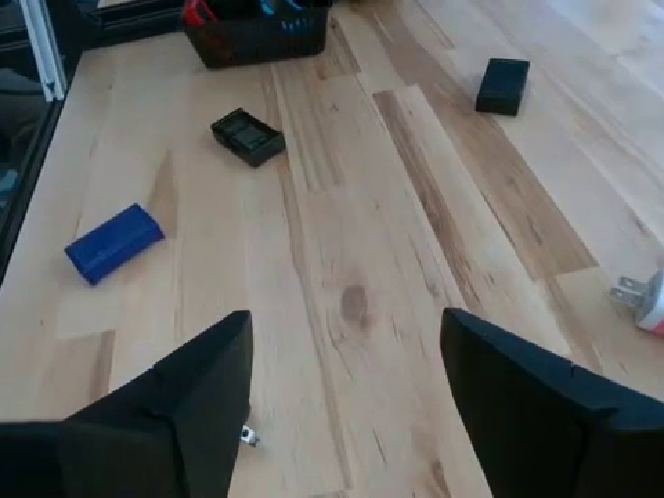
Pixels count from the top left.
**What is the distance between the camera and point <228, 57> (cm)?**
46.8

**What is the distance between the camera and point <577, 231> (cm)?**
30.0

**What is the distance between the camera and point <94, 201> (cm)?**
36.6

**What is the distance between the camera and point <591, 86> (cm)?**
39.5

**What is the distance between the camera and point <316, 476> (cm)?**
22.2

